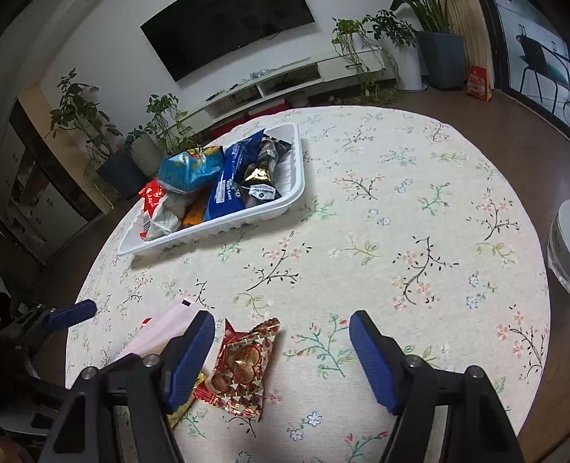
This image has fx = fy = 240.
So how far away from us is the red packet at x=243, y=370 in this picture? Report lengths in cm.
12.2

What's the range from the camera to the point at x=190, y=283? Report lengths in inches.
8.7

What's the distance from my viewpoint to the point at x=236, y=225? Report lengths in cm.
24.5

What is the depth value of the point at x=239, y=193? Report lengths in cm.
24.1

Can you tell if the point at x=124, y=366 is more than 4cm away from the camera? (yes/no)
Yes.

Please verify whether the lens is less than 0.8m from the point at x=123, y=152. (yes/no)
No.

